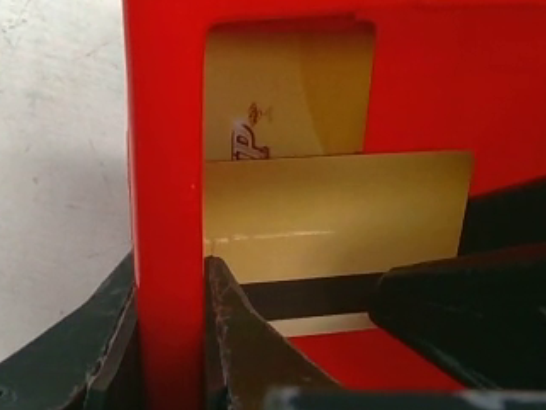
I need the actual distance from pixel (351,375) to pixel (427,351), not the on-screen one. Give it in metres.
0.030 metres
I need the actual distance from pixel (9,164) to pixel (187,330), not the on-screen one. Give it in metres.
0.173 metres
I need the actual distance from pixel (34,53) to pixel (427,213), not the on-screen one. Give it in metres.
0.169 metres
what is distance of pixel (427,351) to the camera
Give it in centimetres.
15.7 centimetres
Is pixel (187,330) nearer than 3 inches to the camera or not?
nope
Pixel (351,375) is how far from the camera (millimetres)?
181 millimetres
